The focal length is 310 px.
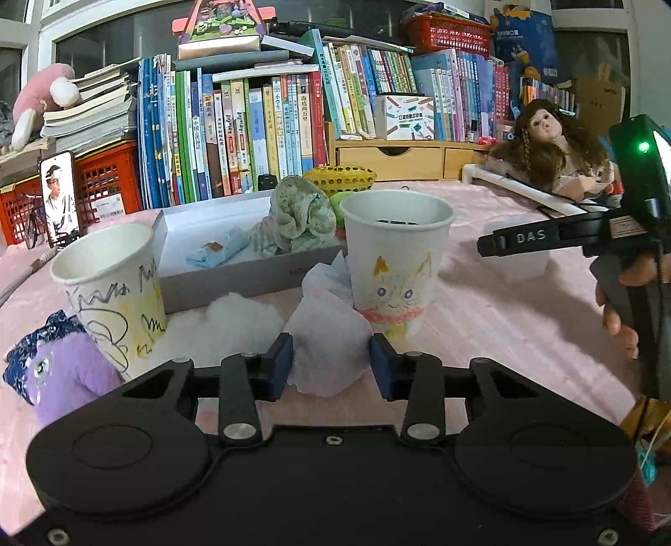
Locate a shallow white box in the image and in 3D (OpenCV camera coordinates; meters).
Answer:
[235,269], at (-0.078, 0.003, 0.242)

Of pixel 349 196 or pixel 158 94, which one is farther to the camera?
pixel 158 94

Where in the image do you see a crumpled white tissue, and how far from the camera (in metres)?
(328, 336), 0.131 metres

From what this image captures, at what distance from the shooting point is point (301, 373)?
13.4 cm

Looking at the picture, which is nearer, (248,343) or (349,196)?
(248,343)

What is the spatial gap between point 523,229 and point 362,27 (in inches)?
32.72

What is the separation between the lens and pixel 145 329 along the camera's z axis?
0.164m

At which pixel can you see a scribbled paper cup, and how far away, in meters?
(111,289), 0.136 meters

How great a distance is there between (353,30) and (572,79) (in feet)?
2.166

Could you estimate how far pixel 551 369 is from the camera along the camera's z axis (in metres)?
0.174

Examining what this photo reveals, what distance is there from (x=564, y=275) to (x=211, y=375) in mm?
354

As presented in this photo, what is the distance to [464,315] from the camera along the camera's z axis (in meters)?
0.236

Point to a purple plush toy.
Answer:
(62, 374)

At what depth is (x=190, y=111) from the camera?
1.574 feet

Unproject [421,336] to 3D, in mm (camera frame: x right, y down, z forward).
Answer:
(63, 52, 216)

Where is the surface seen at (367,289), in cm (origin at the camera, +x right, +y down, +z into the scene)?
(2.1, 1.6, 19.9)

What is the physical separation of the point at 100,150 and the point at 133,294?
433 millimetres

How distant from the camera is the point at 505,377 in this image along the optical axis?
7.9cm

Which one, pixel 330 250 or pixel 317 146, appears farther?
pixel 317 146

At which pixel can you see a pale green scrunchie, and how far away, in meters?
[297, 219], 0.289 meters

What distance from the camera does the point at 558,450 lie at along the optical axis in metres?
0.043

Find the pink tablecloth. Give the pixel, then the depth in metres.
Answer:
[482,318], 0.230 metres

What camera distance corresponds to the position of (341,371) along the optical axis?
133 millimetres
